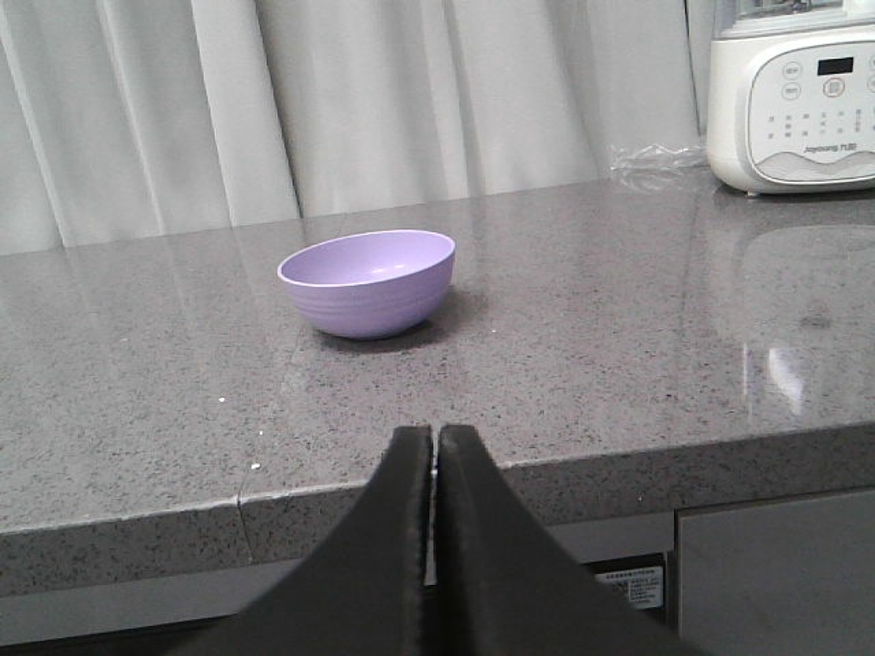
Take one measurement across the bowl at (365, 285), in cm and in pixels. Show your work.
Physical size ≈ 11.5 cm
Edges: (288, 294), (450, 277)
Size in the image = √((450 - 288)² + (294 - 277)²) = 163 px
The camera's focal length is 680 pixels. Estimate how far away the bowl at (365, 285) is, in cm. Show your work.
Distance from the camera = focal length · physical size / size in the image = 680 · 11.5 / 163 = 48.0 cm
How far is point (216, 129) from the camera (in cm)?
90.0
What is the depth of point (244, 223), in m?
0.949
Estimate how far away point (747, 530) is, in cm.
37.9
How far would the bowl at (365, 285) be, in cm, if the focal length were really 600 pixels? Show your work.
Distance from the camera = focal length · physical size / size in the image = 600 · 11.5 / 163 = 42.3 cm
